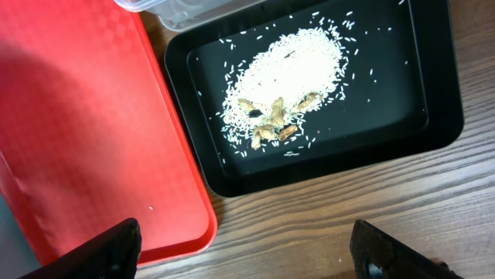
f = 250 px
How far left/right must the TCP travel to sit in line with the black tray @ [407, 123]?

Should be 0.184 meters to the right.

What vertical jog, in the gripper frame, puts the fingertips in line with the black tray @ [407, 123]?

The gripper should go 0.030 meters down.

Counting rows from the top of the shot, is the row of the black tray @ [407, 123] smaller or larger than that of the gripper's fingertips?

The row number is smaller for the black tray @ [407, 123].

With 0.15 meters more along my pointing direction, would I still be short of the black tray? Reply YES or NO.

YES

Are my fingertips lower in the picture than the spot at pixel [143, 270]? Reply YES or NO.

NO.

